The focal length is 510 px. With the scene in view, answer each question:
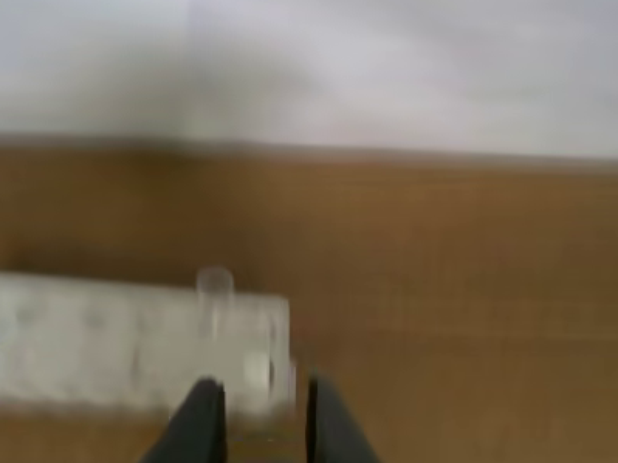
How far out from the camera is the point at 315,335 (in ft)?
1.183

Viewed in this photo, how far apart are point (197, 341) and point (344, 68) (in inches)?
8.44

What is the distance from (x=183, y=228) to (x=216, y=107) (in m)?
0.094

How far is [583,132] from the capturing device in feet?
1.500

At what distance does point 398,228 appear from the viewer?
1.365 ft

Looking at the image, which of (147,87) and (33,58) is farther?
(147,87)

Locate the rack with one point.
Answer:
(99, 360)

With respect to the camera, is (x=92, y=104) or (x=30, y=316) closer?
(x=30, y=316)

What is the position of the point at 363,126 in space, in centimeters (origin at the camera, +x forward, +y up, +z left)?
(41.9, 8.5, -4.3)

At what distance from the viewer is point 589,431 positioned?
0.376 m

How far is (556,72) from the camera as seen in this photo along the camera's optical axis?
1.265 feet

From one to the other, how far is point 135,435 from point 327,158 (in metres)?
0.258

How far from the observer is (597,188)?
48.3 centimetres

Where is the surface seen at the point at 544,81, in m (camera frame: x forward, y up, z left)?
(0.393, 0.110, -0.172)

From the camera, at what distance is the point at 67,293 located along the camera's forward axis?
251 millimetres

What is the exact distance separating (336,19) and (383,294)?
0.639ft

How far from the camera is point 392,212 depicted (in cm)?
42.2

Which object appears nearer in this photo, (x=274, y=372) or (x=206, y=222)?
(x=274, y=372)
